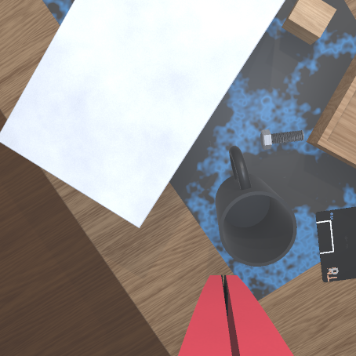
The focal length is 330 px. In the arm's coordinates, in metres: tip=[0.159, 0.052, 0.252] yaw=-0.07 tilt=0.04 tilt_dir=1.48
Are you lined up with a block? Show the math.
Block: pixel (308, 17)
Spot straight below the gripper: (212, 199)
Offset right in the image ≈ 0.093 m
Offset up in the image ≈ 0.189 m
Image right, in the arm's axes = (cos(yaw), sin(yaw)) = (cos(-0.07), sin(-0.07)) = (0.998, -0.070)
Image up, in the arm's axes = (-sin(yaw), cos(yaw)) = (0.070, 0.998)
Move = offset right × image right + offset up × image up = 0.093 × (0.998, -0.070) + 0.189 × (0.070, 0.998) = (0.106, 0.182) m
Goal = tip + move = (0.159, 0.052) + (0.106, 0.182) = (0.265, 0.234) m
Distance to move = √(0.106² + 0.182²) = 0.211 m
Lined up (within 0.02 m)? 0.211 ≥ 0.02, so no
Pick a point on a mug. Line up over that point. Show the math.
Mug: pixel (252, 217)
Spot straight below the gripper: (212, 199)
Offset right in the image ≈ 0.046 m
Offset up in the image ≈ -0.021 m
Image right, in the arm's axes = (cos(yaw), sin(yaw)) = (cos(-0.07), sin(-0.07)) = (0.998, -0.070)
Image up, in the arm's axes = (-sin(yaw), cos(yaw)) = (0.070, 0.998)
Move = offset right × image right + offset up × image up = 0.046 × (0.998, -0.070) + (-0.021) × (0.070, 0.998) = (0.044, -0.024) m
Goal = tip + move = (0.159, 0.052) + (0.044, -0.024) = (0.203, 0.028) m
Distance to move = √(0.044² + (-0.024)²) = 0.050 m
Lined up already (within 0.02 m)? 0.050 ≥ 0.02, so no
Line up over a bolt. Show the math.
Bolt: pixel (279, 137)
Spot straight below the gripper: (212, 199)
Offset right in the image ≈ 0.071 m
Offset up in the image ≈ 0.070 m
Image right, in the arm's axes = (cos(yaw), sin(yaw)) = (cos(-0.07), sin(-0.07)) = (0.998, -0.070)
Image up, in the arm's axes = (-sin(yaw), cos(yaw)) = (0.070, 0.998)
Move = offset right × image right + offset up × image up = 0.071 × (0.998, -0.070) + 0.070 × (0.070, 0.998) = (0.076, 0.065) m
Goal = tip + move = (0.159, 0.052) + (0.076, 0.065) = (0.235, 0.117) m
Distance to move = √(0.076² + 0.065²) = 0.100 m
Lined up already (within 0.02 m)? 0.100 ≥ 0.02, so no
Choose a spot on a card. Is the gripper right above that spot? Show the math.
Card: pixel (342, 244)
Spot straight below the gripper: (212, 199)
Offset right in the image ≈ 0.151 m
Offset up in the image ≈ -0.054 m
Image right, in the arm's axes = (cos(yaw), sin(yaw)) = (cos(-0.07), sin(-0.07)) = (0.998, -0.070)
Image up, in the arm's axes = (-sin(yaw), cos(yaw)) = (0.070, 0.998)
Move = offset right × image right + offset up × image up = 0.151 × (0.998, -0.070) + (-0.054) × (0.070, 0.998) = (0.147, -0.064) m
Goal = tip + move = (0.159, 0.052) + (0.147, -0.064) = (0.306, -0.012) m
Distance to move = √(0.147² + (-0.064)²) = 0.160 m
Lined up (within 0.02 m)? 0.160 ≥ 0.02, so no
